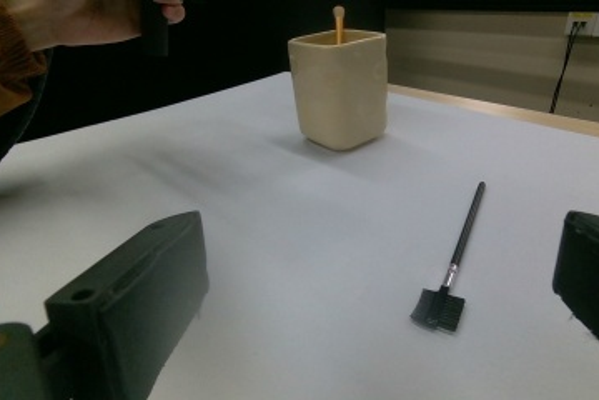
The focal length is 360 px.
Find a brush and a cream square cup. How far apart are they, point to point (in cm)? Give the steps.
Brush: pixel (436, 312), depth ≈ 20.4 cm
Cream square cup: pixel (338, 70), depth ≈ 34.2 cm
Offset across the image ≈ 19.4 cm
Depth offset = 34.2 - 20.4 = 13.8 cm
Distance = √(offset across the image² + depth offset²) = √(19.4² + 13.8²) = 23.8 cm
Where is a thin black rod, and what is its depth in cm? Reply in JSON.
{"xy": [481, 185], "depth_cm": 31.1}
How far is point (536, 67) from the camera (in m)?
1.327
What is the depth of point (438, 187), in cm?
32.1
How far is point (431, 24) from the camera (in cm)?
151.1
